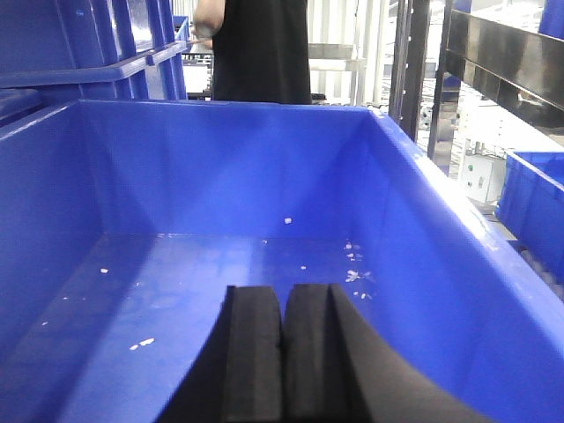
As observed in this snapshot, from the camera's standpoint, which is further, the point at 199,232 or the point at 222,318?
the point at 199,232

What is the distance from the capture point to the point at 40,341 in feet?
1.204

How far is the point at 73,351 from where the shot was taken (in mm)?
360

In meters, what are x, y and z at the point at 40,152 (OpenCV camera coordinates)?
(-0.224, -0.042, 0.405)

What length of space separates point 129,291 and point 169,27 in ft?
1.767

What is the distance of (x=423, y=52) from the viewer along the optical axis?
0.836m

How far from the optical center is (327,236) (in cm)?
53.5

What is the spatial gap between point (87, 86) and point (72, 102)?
38mm

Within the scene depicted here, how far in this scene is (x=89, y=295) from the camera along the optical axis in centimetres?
42.4

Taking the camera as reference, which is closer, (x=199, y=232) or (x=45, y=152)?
(x=45, y=152)

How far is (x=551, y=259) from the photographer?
2.730ft

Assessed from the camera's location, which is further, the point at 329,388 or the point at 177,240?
the point at 177,240

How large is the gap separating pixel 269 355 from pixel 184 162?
1.438 ft

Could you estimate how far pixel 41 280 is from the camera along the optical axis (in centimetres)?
39.9

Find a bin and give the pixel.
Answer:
[423, 239]

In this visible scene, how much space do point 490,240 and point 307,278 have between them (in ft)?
0.862

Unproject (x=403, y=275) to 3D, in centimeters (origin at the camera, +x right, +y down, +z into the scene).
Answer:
(9.3, 6.1, 34.0)

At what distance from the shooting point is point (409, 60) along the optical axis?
2.756ft
